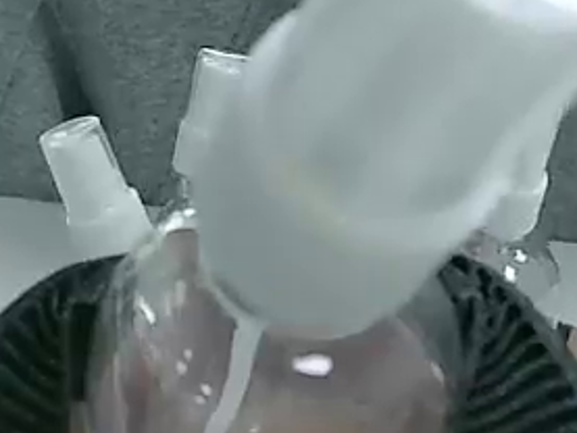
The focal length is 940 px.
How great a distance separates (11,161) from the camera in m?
0.533

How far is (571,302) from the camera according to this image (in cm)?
44.4

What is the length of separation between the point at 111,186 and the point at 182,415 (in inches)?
6.46

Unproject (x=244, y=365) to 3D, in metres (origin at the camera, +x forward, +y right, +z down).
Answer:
(0.101, -0.005, 0.016)

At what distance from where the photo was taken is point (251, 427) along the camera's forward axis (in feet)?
0.334

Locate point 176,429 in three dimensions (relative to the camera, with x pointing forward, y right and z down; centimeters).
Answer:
(10.3, -1.2, 2.3)

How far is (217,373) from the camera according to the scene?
0.101 meters

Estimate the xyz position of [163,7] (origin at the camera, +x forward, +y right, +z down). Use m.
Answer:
(0.449, -0.061, -0.102)

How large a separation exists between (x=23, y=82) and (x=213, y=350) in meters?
0.437

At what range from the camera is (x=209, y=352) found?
10.1cm

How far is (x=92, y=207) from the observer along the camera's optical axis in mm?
254

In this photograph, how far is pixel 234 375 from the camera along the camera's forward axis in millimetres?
101

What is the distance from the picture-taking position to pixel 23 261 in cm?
49.8

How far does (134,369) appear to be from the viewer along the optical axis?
104 millimetres
